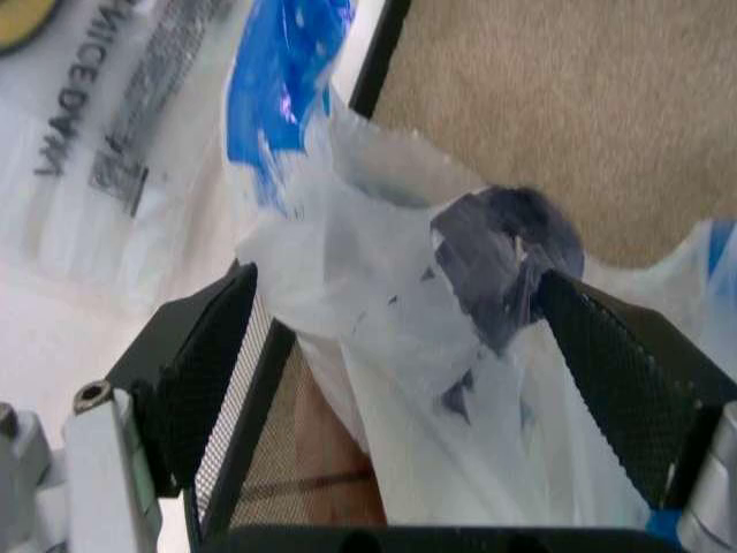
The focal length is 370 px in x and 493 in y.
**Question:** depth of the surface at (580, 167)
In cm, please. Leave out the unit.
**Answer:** 41.9

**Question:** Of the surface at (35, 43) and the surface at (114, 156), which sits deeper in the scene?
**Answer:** surface at (114, 156)

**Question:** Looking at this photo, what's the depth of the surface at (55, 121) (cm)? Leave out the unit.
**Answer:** 28.8

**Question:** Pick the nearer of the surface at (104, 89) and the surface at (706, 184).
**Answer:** surface at (104, 89)

